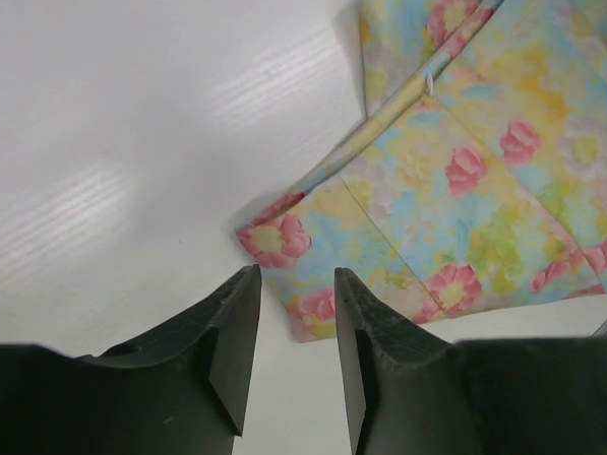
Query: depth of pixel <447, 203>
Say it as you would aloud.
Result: twenty-eight centimetres
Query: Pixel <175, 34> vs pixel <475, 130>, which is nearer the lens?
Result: pixel <175, 34>
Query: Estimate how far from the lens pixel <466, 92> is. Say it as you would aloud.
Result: twenty-eight centimetres
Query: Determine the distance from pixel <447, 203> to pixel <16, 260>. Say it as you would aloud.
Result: twenty-seven centimetres
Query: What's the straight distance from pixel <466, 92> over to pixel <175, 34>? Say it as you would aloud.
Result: twenty centimetres
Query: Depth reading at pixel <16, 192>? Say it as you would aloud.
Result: twenty-one centimetres
